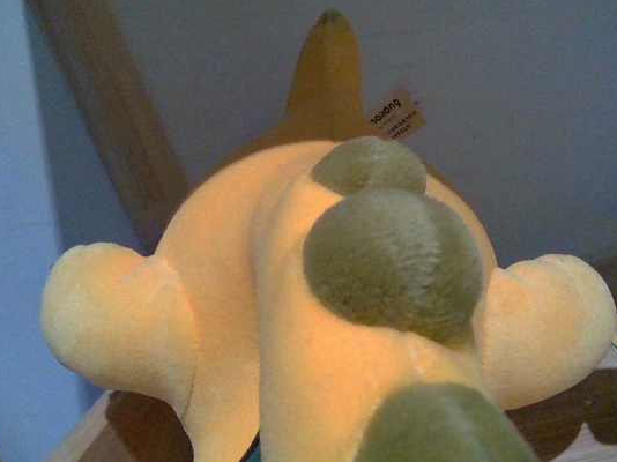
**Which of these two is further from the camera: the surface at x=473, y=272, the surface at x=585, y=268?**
the surface at x=585, y=268

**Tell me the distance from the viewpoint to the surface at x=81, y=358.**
121 mm

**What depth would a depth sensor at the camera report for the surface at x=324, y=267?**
65 mm

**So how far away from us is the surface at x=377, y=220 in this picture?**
62 mm

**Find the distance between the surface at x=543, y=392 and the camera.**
132 mm

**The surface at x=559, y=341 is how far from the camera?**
130 mm

